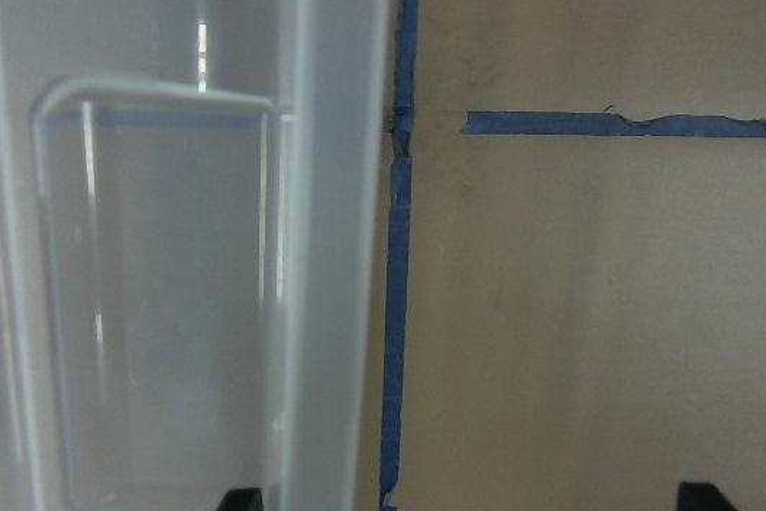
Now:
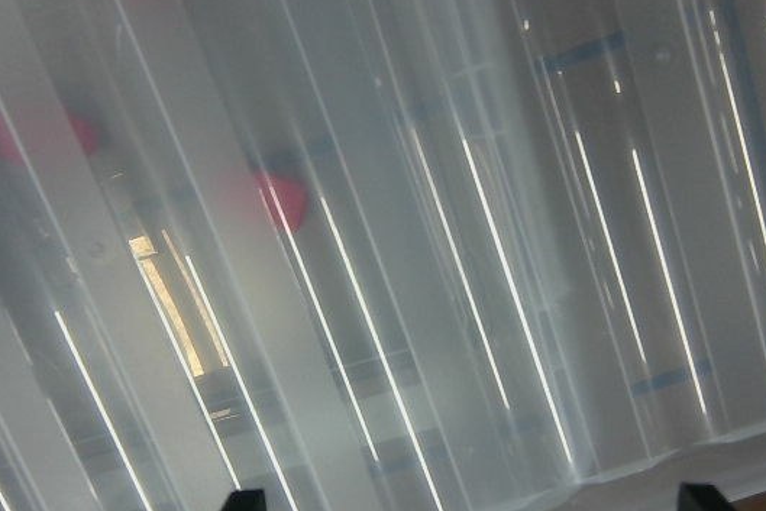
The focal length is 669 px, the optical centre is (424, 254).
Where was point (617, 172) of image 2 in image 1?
out of view
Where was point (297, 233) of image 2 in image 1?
out of view
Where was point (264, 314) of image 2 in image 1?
out of view
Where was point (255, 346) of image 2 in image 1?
out of view
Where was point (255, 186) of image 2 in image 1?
out of view
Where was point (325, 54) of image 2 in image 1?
out of view
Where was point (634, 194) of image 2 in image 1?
out of view
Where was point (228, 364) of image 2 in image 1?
out of view
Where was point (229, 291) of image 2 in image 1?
out of view
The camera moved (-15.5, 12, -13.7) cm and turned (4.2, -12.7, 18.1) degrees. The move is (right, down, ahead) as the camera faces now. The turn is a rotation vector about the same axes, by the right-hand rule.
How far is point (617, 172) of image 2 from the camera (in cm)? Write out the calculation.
Same point in image 1: out of view, so can't triangulate
Estimated depth ≈ 29.0 cm
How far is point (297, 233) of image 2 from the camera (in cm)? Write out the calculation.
Same point in image 1: out of view, so can't triangulate
Estimated depth ≈ 29.6 cm
